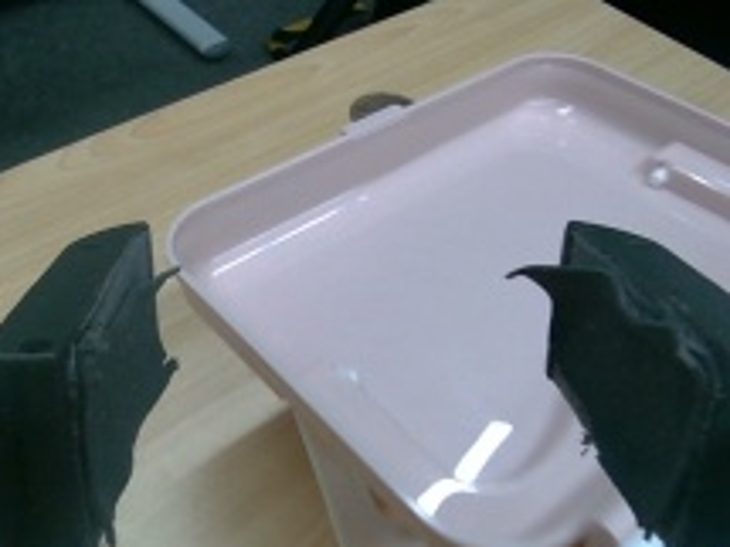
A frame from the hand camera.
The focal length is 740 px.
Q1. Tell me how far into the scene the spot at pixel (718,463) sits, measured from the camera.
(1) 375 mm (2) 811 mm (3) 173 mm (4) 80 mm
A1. 4

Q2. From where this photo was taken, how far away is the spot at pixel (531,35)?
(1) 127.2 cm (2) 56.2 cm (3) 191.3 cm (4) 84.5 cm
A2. 2

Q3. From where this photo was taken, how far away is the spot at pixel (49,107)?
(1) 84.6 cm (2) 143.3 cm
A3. 2

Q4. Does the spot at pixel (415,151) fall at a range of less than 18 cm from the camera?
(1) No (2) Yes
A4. 1

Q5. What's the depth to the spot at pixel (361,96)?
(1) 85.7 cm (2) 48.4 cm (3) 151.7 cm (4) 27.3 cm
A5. 2

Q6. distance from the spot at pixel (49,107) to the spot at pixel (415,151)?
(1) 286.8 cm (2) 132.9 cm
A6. 2

